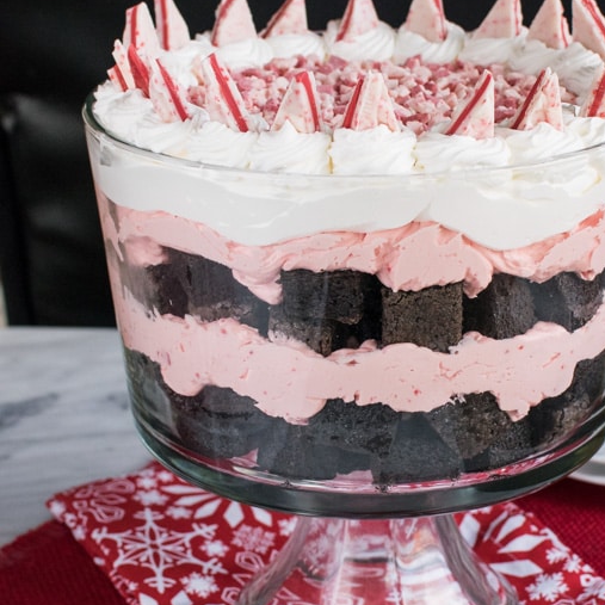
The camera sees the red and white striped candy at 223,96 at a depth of 65.2 cm.
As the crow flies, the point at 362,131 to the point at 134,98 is 9.9 cm.
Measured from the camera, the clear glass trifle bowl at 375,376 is 63.1 cm away.
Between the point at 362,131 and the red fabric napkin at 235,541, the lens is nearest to the point at 362,131.
